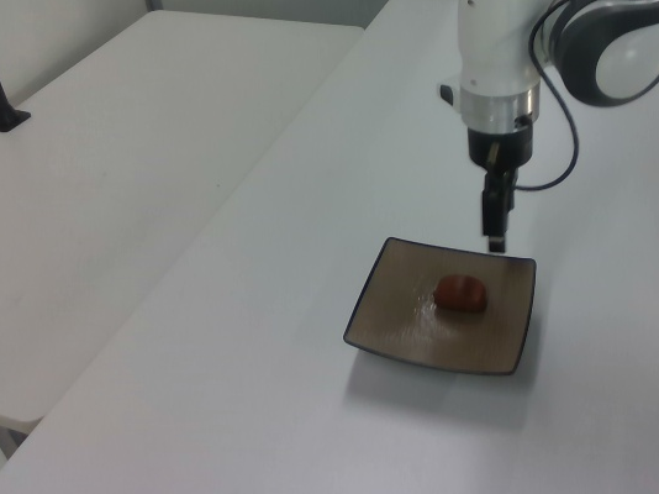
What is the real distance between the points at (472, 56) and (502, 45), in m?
0.037
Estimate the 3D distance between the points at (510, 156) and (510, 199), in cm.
6.2
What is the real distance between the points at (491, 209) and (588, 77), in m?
0.208
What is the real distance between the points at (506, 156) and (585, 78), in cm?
16.2
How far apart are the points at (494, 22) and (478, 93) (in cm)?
8.6
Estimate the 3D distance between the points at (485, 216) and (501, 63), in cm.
18.4
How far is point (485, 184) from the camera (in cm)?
90.0
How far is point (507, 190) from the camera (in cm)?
89.2
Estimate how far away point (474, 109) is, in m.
0.825
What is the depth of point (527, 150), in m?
0.862
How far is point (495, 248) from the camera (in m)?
0.914
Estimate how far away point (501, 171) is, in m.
0.864
